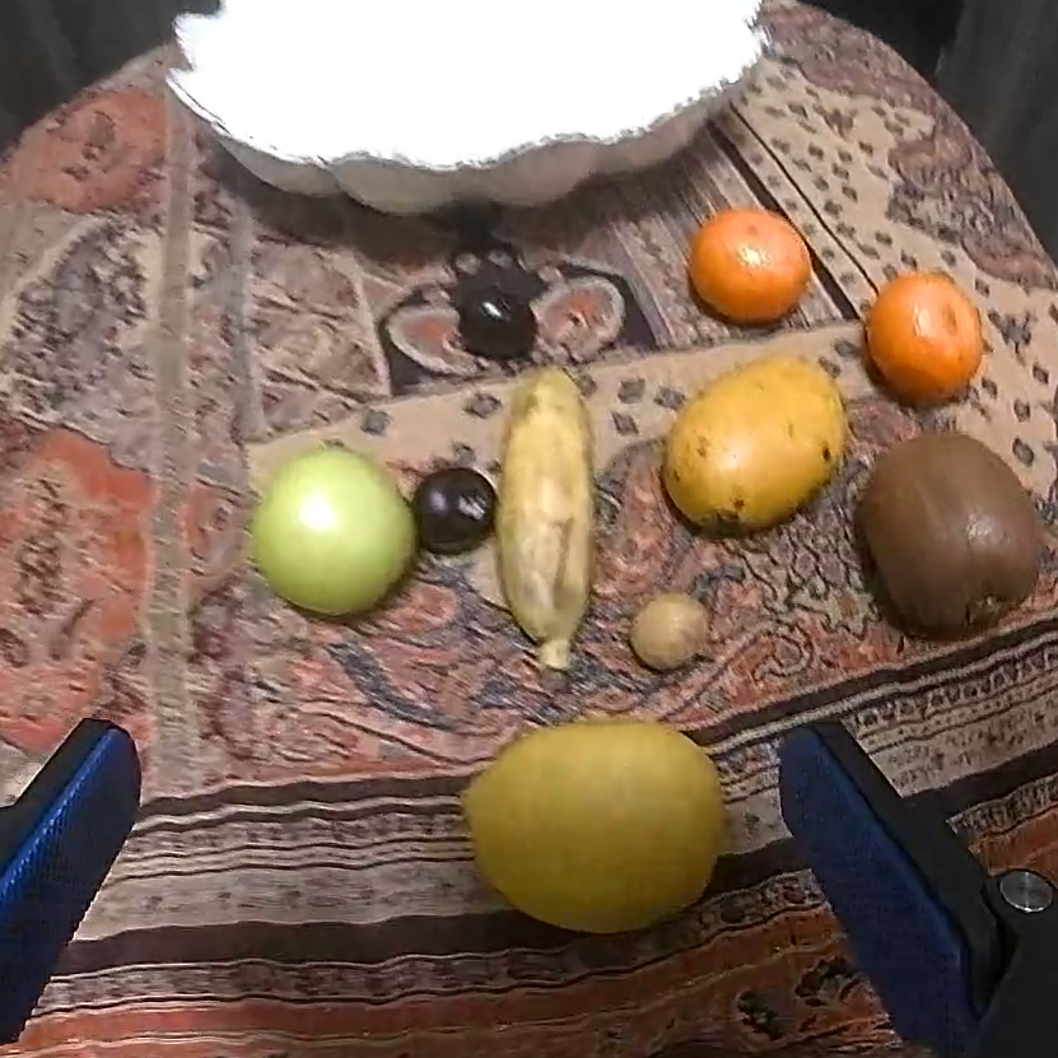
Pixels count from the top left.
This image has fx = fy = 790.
Given the banana, is the green apple left or right of it in the image?
Answer:
left
In terms of the image's left and right, which way does the green apple go to reach the white scalloped bowl near [549, 78]?
Answer:
right
in the image, relative to the green apple, is the lemon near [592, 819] left or right?
Answer:
right
is the banana less than 1.3 cm across
Yes or no?
Answer:
no
Thinking about the lemon, would the white scalloped bowl near [549, 78] need to go farther away from the camera or closer to the camera to end up in the same spot?
Answer:
closer
in the photo, does the white scalloped bowl near [549, 78] have to go down or up to get to the banana?
Answer:
down
